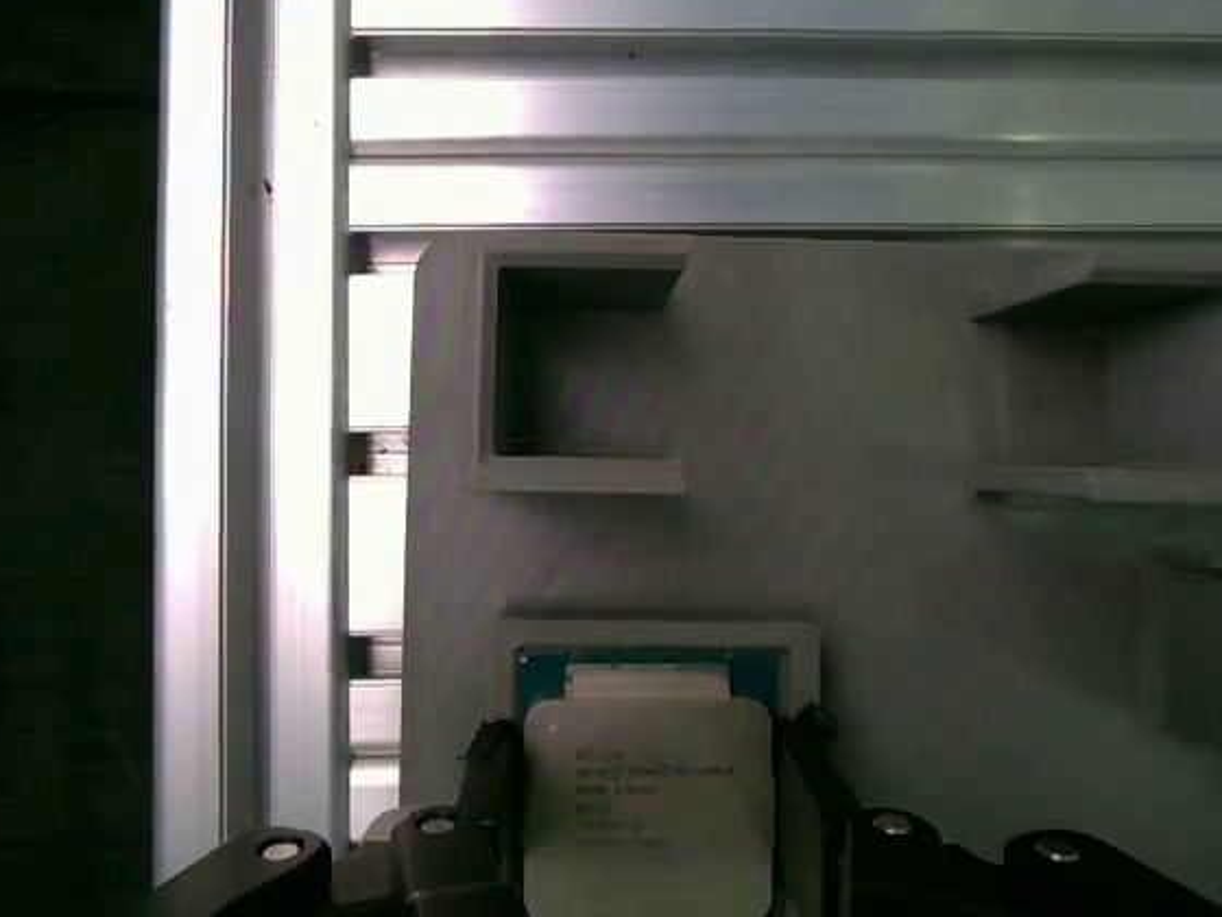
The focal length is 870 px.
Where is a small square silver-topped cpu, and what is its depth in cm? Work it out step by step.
Pixel: (649, 802)
Opposite edges: (529, 806), (773, 806)
Size in pixels = 773 - 529 = 244 px
True size ≈ 4.1 cm
Depth = focal length · true size / size in pixels = 870 · 4.1 / 244 = 14.6 cm
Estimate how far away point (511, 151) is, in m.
0.175
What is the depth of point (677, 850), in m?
0.143
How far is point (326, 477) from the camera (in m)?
0.171
